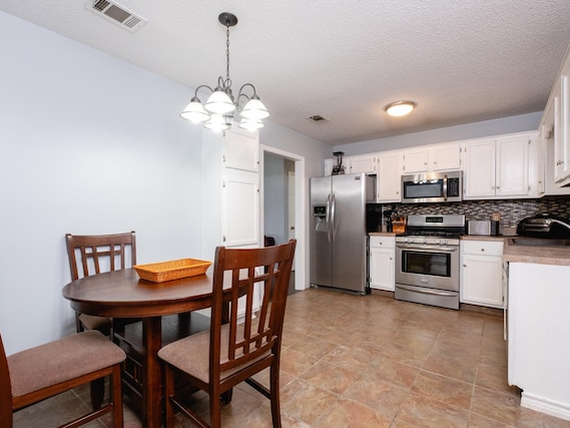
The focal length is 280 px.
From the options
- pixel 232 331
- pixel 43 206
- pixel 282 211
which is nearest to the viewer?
pixel 232 331

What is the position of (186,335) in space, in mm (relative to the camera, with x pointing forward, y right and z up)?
(1719, -598, -739)

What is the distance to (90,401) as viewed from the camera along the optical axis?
179 cm

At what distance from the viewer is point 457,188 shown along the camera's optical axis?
12.2ft

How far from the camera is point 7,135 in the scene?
184 centimetres

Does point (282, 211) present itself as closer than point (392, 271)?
No

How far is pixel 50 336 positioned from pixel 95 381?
691 millimetres

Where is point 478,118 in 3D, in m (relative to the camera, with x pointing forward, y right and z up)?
(3.77, 2.61, 1.28)

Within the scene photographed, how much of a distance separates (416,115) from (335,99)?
1252 mm

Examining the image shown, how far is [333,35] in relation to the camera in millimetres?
2049

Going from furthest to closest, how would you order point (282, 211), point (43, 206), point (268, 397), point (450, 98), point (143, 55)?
point (282, 211) → point (450, 98) → point (143, 55) → point (43, 206) → point (268, 397)

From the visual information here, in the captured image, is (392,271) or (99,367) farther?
(392,271)

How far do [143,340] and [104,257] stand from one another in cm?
115

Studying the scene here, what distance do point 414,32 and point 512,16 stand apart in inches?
23.3

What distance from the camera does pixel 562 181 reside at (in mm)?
1999

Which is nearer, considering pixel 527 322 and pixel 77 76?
pixel 527 322

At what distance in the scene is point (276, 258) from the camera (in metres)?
1.31

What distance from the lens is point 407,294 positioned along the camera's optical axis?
12.6ft

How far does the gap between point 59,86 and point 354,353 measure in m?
3.10

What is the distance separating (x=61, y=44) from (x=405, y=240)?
4090mm

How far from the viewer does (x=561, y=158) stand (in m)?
1.93

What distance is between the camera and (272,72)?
8.51 feet

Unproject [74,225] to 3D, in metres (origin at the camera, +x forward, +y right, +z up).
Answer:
(2.12, -1.57, -0.08)
